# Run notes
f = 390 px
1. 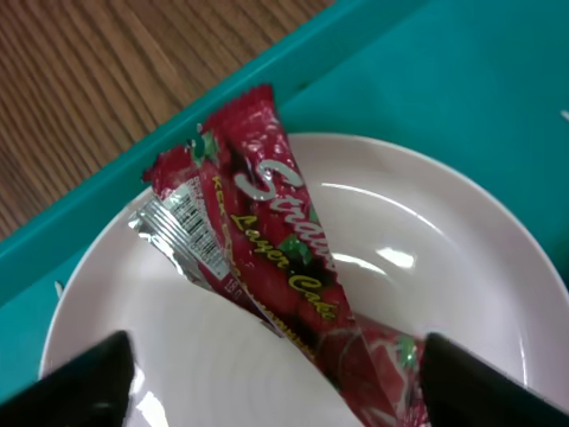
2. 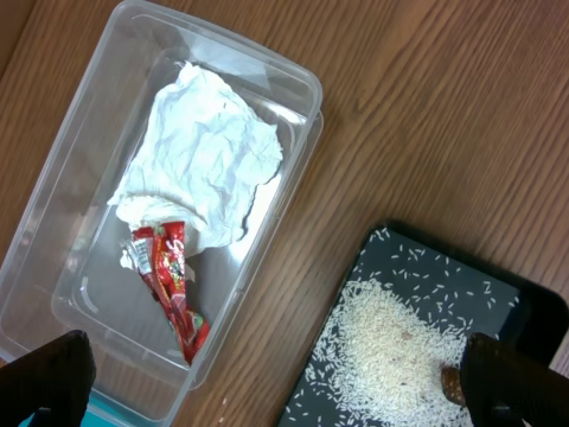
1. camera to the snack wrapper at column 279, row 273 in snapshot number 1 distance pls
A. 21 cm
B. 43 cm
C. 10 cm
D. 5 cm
C. 10 cm
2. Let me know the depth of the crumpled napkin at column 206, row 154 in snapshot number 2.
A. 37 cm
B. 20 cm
A. 37 cm
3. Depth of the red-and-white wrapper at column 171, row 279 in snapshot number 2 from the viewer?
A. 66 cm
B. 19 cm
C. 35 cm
C. 35 cm
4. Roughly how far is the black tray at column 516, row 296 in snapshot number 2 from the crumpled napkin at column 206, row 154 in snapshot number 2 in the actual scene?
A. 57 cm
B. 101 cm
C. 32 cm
C. 32 cm
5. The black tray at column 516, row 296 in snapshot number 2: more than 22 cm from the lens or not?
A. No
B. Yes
B. Yes
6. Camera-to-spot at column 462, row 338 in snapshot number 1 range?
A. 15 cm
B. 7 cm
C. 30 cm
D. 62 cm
A. 15 cm
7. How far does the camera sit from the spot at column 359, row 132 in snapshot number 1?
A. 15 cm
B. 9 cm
A. 15 cm
